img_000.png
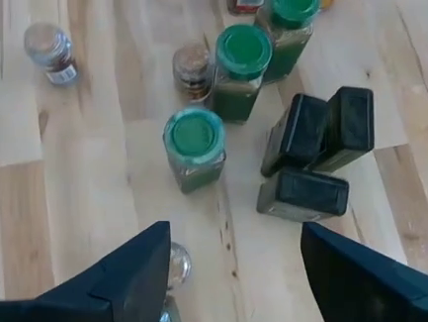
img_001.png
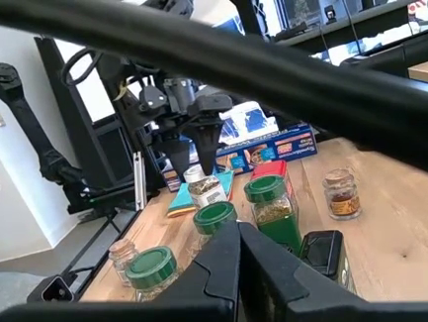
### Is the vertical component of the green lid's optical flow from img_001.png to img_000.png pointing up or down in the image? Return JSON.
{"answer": "up"}

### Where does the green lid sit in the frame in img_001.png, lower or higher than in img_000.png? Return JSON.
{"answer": "lower"}

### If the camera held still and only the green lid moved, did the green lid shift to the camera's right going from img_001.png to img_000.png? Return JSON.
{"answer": "yes"}

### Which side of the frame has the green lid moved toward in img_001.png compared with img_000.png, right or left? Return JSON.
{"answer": "left"}

